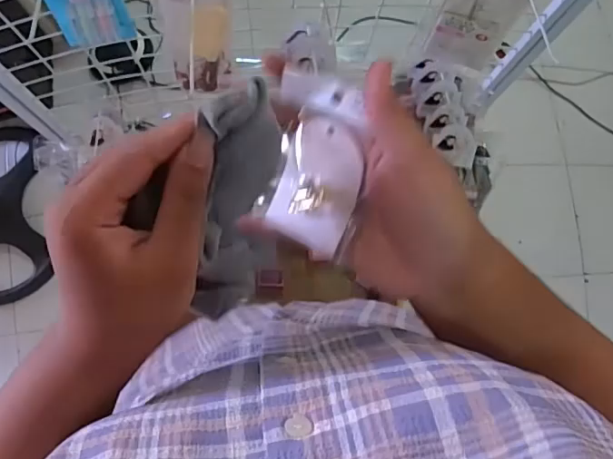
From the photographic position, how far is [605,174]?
1449mm

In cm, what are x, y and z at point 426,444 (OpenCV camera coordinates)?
(4.7, 7.9, 19.9)

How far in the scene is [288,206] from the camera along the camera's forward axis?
1.113 feet

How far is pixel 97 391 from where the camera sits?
25.7 cm

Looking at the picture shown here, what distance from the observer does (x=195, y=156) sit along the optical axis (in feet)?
0.84

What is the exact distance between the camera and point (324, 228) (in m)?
0.33

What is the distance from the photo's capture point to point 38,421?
25.1 cm

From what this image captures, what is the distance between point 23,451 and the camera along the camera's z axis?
0.25 metres

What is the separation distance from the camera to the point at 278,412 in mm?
232

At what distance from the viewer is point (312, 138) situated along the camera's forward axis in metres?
0.33
